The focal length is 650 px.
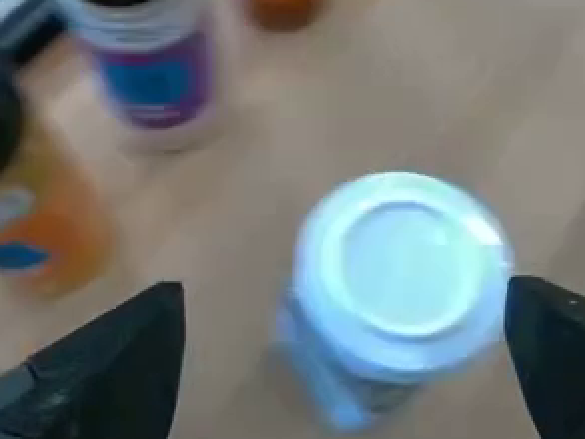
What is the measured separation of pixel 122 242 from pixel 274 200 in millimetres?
62

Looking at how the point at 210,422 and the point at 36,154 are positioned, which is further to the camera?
the point at 210,422

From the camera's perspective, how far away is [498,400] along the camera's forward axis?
274 millimetres

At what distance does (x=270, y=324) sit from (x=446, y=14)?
0.535 ft

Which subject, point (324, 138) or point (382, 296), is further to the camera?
point (324, 138)

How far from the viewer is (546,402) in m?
0.094

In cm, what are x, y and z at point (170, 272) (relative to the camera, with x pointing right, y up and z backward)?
(-4.7, -2.0, -24.7)

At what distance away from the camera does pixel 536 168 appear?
0.873ft

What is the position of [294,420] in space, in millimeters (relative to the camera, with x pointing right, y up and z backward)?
(1, -70, -228)

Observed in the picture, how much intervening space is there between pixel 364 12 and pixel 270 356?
16.1 centimetres

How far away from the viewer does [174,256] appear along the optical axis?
0.249 m

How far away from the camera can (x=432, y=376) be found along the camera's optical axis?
0.134 m

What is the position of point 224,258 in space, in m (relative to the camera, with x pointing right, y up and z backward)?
(-0.026, -0.015, -0.249)

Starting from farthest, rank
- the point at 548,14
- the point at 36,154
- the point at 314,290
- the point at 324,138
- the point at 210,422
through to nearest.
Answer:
the point at 548,14 → the point at 324,138 → the point at 210,422 → the point at 36,154 → the point at 314,290

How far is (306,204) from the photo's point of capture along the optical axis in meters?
0.258

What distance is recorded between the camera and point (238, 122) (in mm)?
272

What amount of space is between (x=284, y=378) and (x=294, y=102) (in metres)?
0.115

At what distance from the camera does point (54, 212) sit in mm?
196

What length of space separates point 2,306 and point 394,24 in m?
0.203

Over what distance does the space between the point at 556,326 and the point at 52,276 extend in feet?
0.590

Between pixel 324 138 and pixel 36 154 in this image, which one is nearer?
pixel 36 154

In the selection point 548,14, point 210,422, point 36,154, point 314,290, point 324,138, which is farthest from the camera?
point 548,14

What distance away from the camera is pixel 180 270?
0.247 m
